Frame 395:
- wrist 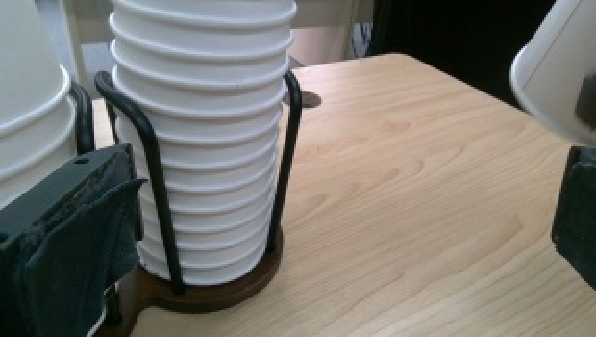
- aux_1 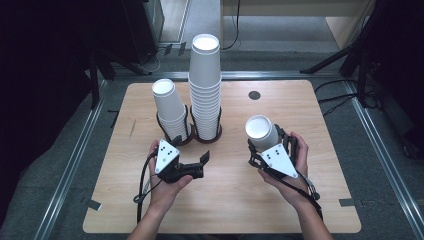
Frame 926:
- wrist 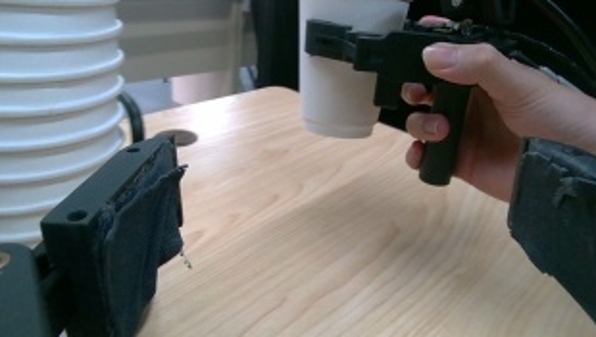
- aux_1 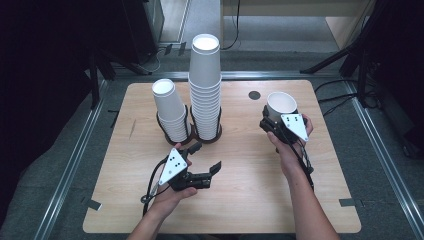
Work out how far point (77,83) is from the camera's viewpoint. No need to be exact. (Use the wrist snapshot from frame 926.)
about 17 centimeters
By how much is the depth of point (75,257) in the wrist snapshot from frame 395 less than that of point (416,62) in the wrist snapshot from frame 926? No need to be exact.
18 centimeters
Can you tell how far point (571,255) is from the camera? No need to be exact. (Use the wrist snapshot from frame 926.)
about 8 centimeters
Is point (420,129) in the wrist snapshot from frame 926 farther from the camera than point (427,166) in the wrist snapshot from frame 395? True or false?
false
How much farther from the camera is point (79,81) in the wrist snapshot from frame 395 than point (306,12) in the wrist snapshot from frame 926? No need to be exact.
124 centimeters
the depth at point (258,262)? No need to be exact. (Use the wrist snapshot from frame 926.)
about 31 centimeters
